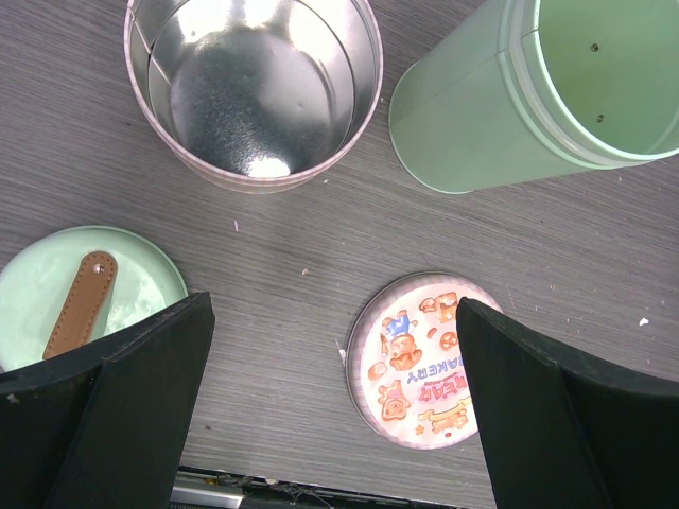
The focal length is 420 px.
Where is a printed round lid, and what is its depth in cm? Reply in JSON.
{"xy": [408, 389], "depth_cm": 30.8}
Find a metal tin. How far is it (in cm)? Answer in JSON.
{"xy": [258, 90], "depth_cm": 28.2}
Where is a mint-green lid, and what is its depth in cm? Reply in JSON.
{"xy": [36, 280], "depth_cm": 23.5}
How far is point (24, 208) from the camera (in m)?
0.253
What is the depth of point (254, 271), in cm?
28.9
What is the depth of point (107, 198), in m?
0.264
